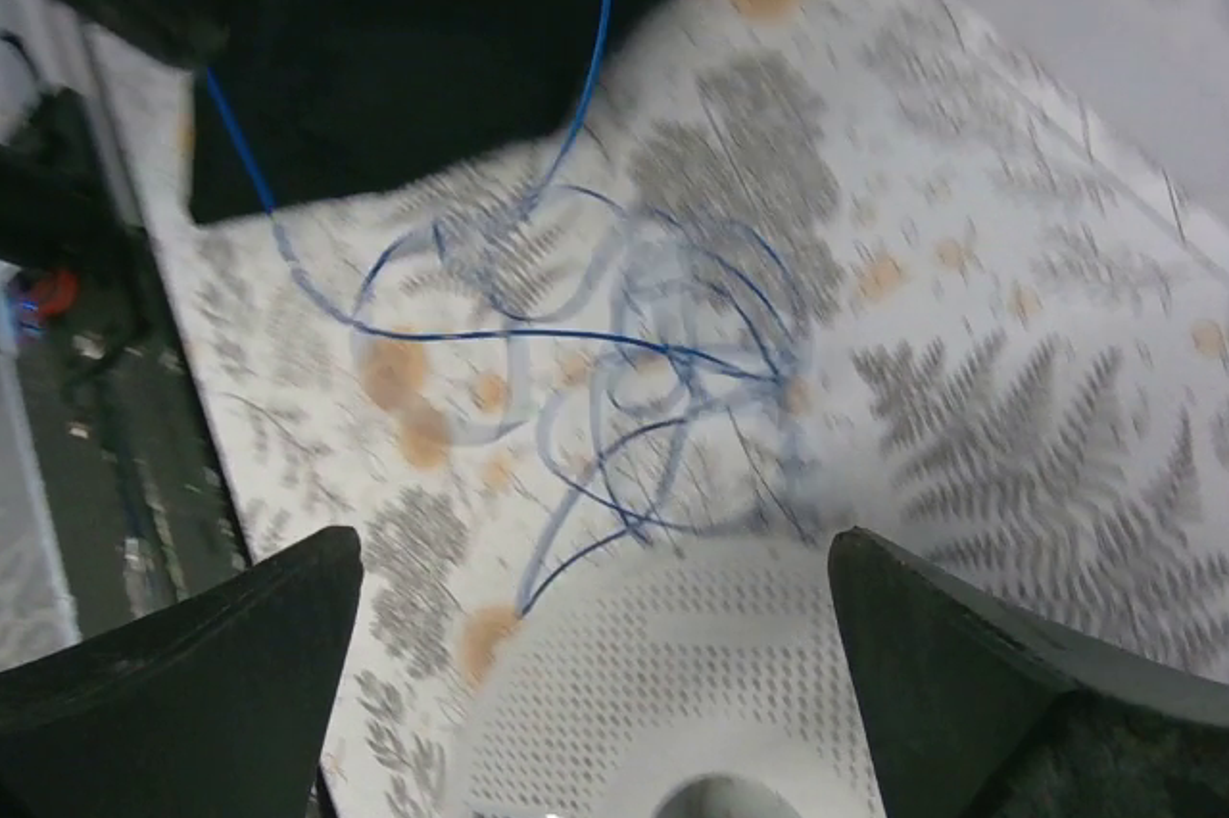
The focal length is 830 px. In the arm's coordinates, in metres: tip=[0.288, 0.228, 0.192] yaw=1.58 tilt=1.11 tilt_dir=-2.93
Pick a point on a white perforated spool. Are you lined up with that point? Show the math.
White perforated spool: at (667, 684)
Spot straight below the gripper: (748, 571)
Offset right in the picture ~ -0.027 m
Offset up in the picture ~ -0.035 m
Picture right, in the arm's axes = (cos(yaw), sin(yaw)) = (cos(1.58), sin(1.58)) = (-0.009, 1.000)
Picture up, in the arm's axes = (-sin(yaw), cos(yaw)) = (-1.000, -0.009)
Move = offset right * picture right + offset up * picture up = -0.027 * (-0.009, 1.000) + (-0.035) * (-1.000, -0.009) = (0.035, -0.027) m
New position = tip + move = (0.288, 0.228) + (0.035, -0.027) = (0.323, 0.201) m
Length of the move = sqrt(0.035**2 + (-0.027)**2) = 0.044 m
Lined up (within 0.02 m)? 0.044 >= 0.02, so no
